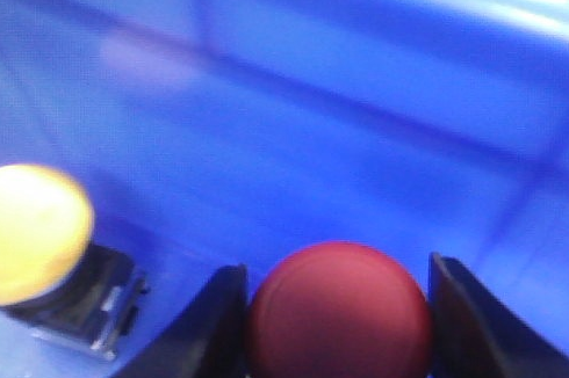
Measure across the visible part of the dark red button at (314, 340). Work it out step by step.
True span ≈ 3.2 cm
Endpoints: (245, 340), (430, 340)
Span in the image = 430 − 245 = 185 px
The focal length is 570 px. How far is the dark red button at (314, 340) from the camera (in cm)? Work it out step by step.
Distance from the camera = focal length × true span ÷ span in the image = 570 × 3.2 ÷ 185 = 9.9 cm
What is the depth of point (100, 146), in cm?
17.8
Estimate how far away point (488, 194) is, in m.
0.119
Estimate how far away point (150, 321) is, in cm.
20.9
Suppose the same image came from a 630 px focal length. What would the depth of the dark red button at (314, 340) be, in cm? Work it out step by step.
Distance from the camera = focal length × true span ÷ span in the image = 630 × 3.2 ÷ 185 = 10.9 cm
